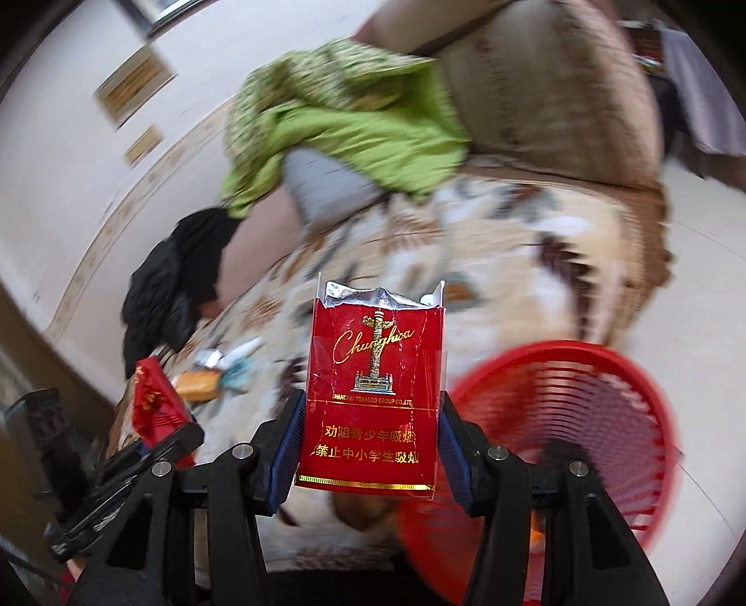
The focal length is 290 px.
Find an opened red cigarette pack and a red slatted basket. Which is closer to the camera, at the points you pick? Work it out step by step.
Opened red cigarette pack: at (373, 401), depth ≈ 10.3 cm
Red slatted basket: at (583, 420), depth ≈ 18.7 cm
Compare the depths: 10.3 < 18.7
Closer: opened red cigarette pack
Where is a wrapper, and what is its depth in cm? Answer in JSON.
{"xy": [154, 410], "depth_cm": 15.3}
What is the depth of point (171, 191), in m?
0.836
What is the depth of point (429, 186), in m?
0.535
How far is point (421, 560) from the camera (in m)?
0.139
